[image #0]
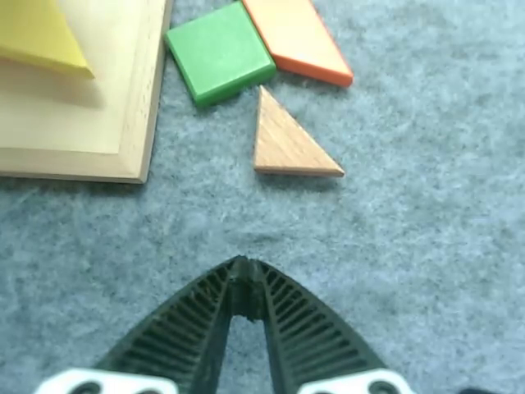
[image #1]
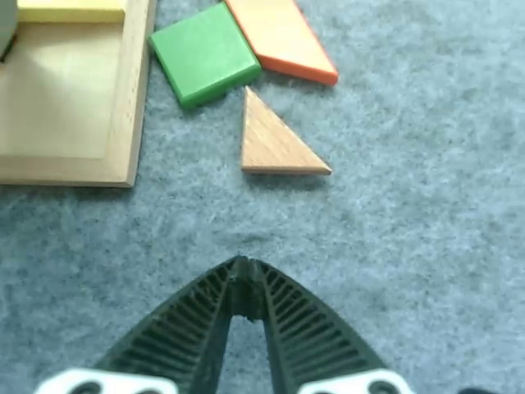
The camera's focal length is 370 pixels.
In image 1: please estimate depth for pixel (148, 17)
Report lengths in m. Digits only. 0.160
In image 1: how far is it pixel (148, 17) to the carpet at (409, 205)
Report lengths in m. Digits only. 0.135
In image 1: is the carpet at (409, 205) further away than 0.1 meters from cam yes
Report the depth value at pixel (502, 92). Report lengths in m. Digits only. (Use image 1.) 0.158
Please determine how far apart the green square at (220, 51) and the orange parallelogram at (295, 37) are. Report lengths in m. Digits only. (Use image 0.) 0.032
